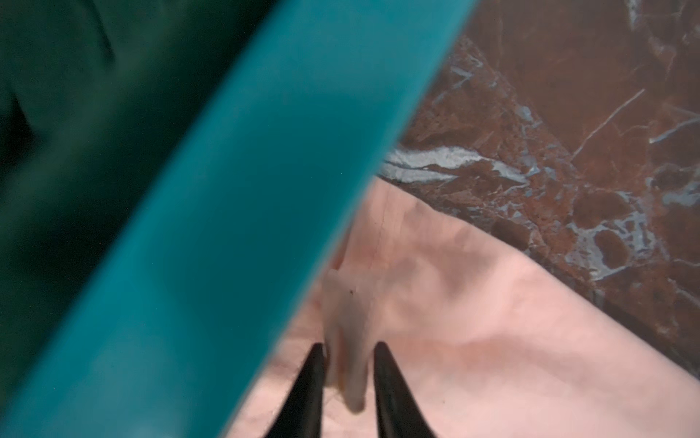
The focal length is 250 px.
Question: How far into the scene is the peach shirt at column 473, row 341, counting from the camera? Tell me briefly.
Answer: Measured from the camera, the peach shirt at column 473, row 341 is 116mm away.

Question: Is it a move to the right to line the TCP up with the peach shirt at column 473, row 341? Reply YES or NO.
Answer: YES

